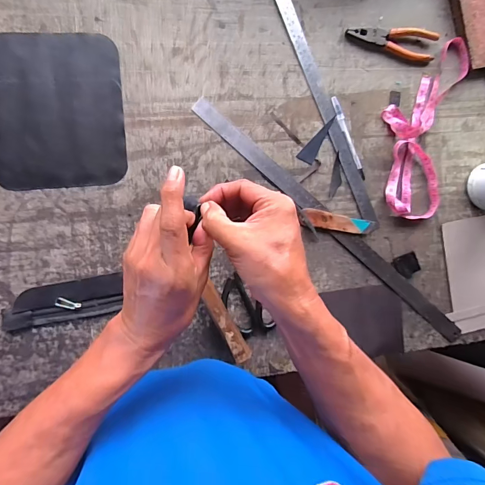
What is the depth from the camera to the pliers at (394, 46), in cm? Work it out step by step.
Edges: (344, 32), (434, 57)
Actual span parallel to the image plane ≈ 16.0 cm
Apparent span = √((434 - 344)² + (57 - 32)²) = 93 px
Focal length ≈ 340 px
Depth = focal length × actual span / apparent span = 340 × 16.0 / 93 = 58.5 cm
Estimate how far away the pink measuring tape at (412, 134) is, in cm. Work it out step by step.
Edges: (451, 38), (409, 220)
Actual span parallel to the image plane ≈ 32.5 cm
Apparent span = √((451 - 409)² + (220 - 38)²) = 187 px
Depth = focal length × actual span / apparent span = 340 × 32.5 / 187 = 59.1 cm
